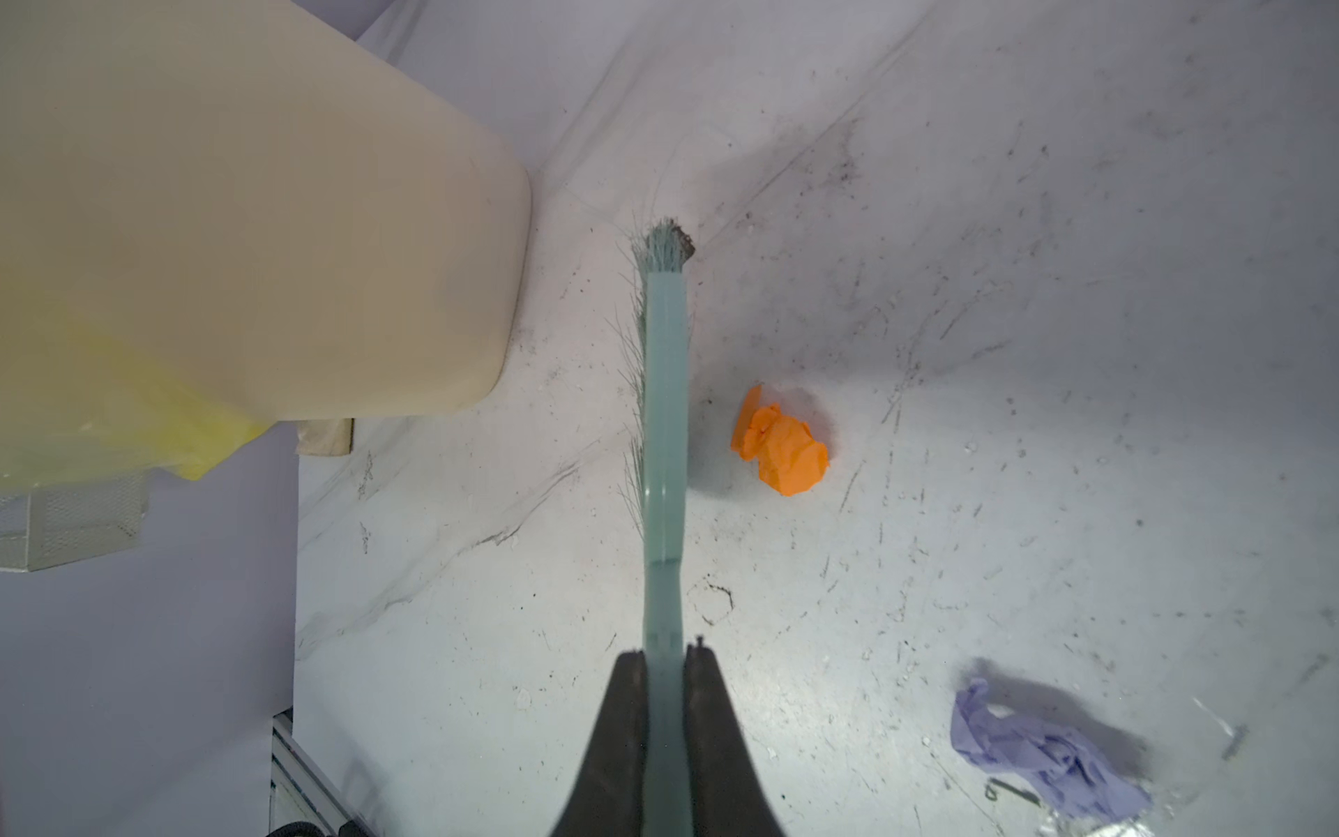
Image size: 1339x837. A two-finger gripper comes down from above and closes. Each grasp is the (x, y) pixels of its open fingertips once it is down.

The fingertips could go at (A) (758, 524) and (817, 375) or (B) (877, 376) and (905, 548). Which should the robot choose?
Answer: A

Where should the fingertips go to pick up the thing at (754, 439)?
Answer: [[758, 506], [798, 388]]

